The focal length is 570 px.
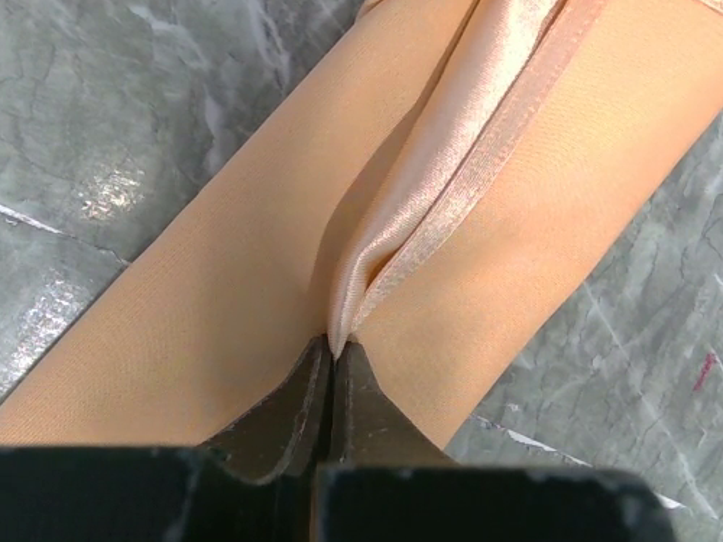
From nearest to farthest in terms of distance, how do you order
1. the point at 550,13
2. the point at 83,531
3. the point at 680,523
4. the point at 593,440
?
the point at 83,531
the point at 550,13
the point at 593,440
the point at 680,523

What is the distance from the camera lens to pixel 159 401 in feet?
0.451

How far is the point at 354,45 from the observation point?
12.9 centimetres

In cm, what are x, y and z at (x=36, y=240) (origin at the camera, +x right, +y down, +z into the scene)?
(-7.5, -0.7, 13.0)

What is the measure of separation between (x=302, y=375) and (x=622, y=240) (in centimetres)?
11.4

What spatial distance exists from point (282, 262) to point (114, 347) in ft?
0.146

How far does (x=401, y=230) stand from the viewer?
13.2cm

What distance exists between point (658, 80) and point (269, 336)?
0.373ft

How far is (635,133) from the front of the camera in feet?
0.459

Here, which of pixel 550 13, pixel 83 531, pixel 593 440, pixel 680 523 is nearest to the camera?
pixel 83 531

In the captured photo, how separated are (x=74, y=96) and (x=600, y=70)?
12.1cm

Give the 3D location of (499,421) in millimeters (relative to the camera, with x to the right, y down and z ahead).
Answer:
(43, 47, 177)

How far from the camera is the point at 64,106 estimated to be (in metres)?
0.126

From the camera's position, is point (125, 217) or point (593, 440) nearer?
point (125, 217)

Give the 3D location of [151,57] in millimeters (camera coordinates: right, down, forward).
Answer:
(-48, -48, 129)

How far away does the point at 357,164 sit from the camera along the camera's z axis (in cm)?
13.5

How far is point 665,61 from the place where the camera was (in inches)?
5.35

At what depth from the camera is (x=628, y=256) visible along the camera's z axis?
17.6 centimetres

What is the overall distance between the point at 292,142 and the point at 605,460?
15.1cm

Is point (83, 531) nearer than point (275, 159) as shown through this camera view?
Yes

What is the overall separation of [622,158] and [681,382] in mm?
97

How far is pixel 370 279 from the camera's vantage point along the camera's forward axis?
0.135m

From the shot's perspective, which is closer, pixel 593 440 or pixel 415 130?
pixel 415 130
